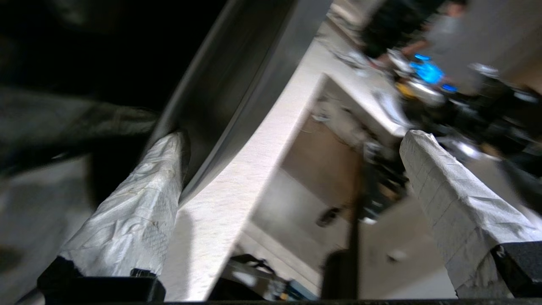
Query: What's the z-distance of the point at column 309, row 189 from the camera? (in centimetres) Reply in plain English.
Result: Relative to the camera, the point at column 309, row 189 sits at a depth of 193.7 cm.
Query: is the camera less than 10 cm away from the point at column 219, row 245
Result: no
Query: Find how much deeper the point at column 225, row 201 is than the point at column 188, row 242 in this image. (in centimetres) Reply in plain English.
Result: The depth gap between the point at column 188, row 242 and the farther point at column 225, row 201 is 5.3 cm.
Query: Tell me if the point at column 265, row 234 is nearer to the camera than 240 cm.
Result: yes
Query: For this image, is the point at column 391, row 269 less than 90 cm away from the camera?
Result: yes
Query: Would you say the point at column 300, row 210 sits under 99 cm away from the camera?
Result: no
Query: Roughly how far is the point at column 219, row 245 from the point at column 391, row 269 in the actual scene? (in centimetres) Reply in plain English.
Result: Measured in 3D, the distance from the point at column 219, row 245 to the point at column 391, row 269 is 26.9 cm.
